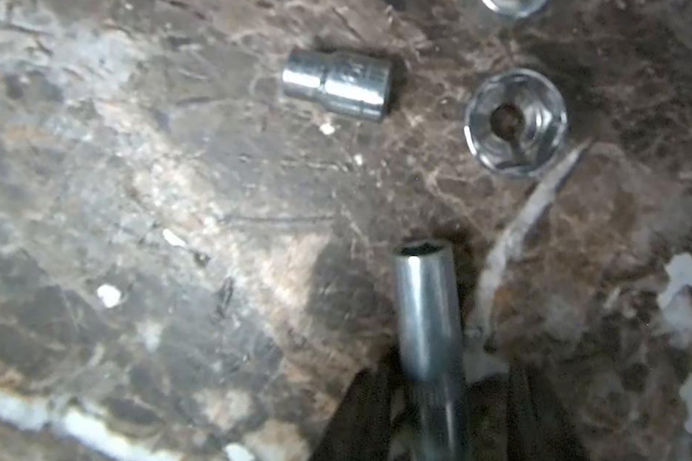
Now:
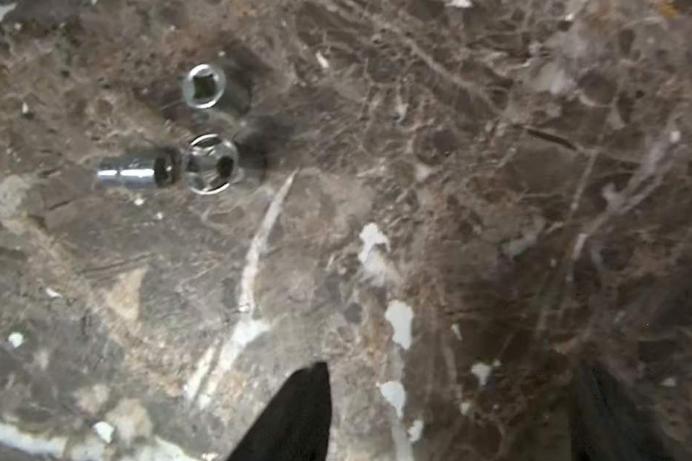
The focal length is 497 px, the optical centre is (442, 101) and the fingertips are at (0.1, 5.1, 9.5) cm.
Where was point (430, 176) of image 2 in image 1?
out of view
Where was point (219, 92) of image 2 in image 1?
out of view
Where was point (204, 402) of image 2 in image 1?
[396, 451]
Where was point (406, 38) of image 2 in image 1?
out of view
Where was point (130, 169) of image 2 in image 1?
[344, 83]
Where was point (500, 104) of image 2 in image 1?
out of view
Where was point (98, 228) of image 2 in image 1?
[256, 154]
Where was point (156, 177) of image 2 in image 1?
[384, 107]
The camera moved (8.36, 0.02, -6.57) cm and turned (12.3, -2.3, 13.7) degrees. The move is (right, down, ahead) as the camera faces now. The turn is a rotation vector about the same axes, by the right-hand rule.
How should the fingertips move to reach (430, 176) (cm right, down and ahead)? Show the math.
In image 1: out of view, so can't triangulate
Depth by eye ~ 15.9 cm
Right of the camera ~ -0.4 cm
Down from the camera ~ 2.2 cm
Offset = (right, down, depth) - fingertips = (-0.4, 2.2, 15.9) - (0.1, 5.1, 9.5) = (-0.5, -2.9, 6.4) cm
Is that point where the fingertips would close? no
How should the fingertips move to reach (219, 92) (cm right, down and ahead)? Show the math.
In image 1: out of view, so can't triangulate
Depth by eye ~ 14.9 cm
Right of the camera = (x - centre x) * depth / focal length = (219 - 442) * 14.9 / 497 = -6.7 cm
Down from the camera = (y - centre y) * depth / focal length = (92 - 101) * 14.9 / 497 = -0.3 cm
Offset = (right, down, depth) - fingertips = (-6.7, -0.3, 14.9) - (0.1, 5.1, 9.5) = (-6.8, -5.4, 5.4) cm
Is that point where the fingertips would close? no
